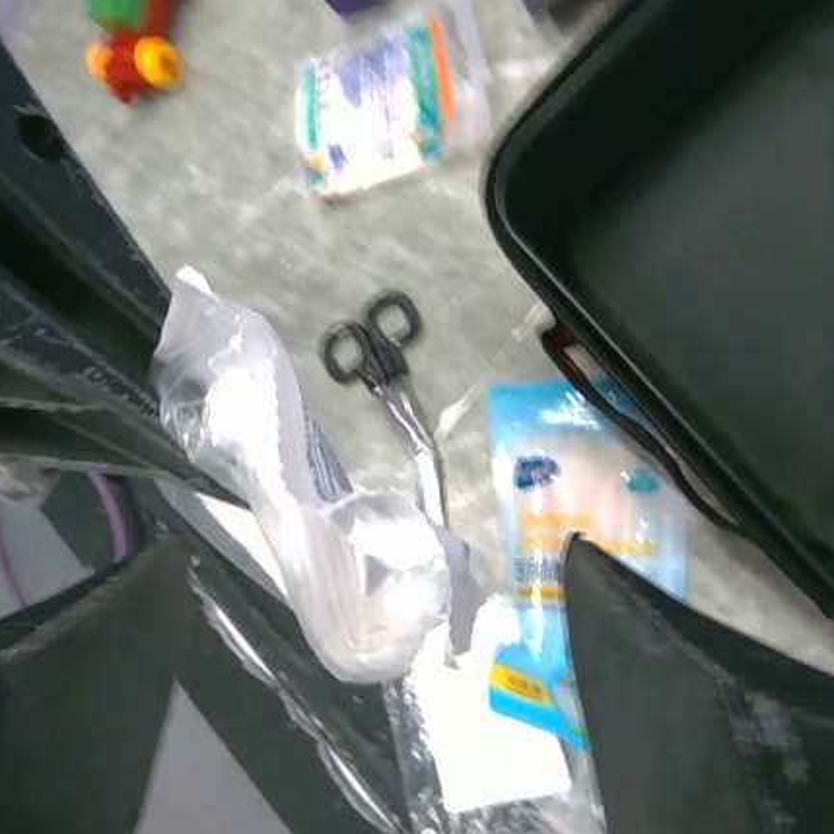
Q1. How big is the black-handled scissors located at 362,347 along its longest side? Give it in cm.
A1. 6.2 centimetres

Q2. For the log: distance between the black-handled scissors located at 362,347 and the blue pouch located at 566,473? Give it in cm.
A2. 13.9 centimetres

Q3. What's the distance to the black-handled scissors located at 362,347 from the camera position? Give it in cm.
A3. 43.0 centimetres

